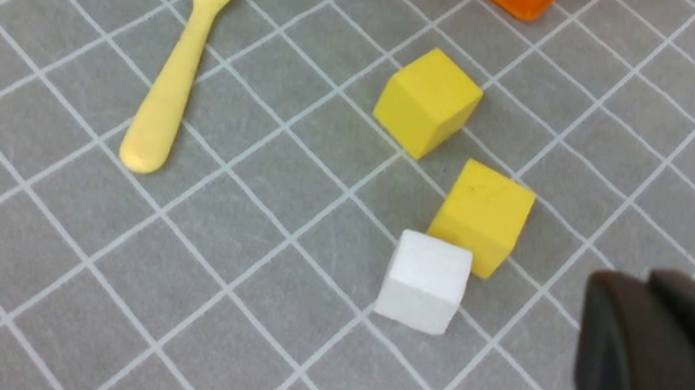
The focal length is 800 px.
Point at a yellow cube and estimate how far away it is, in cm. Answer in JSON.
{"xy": [428, 100], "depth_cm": 40.0}
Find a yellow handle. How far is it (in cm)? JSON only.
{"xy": [147, 143], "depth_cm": 39.0}
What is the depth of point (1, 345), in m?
0.336
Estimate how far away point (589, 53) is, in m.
0.489
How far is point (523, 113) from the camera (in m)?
0.454
